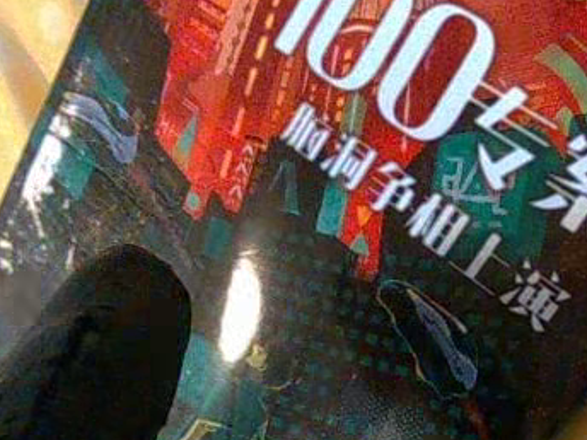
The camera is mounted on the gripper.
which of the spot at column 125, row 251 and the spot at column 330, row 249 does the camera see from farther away The spot at column 330, row 249.
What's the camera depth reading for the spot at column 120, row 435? 7.4 cm.
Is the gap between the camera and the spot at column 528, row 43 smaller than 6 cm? No.
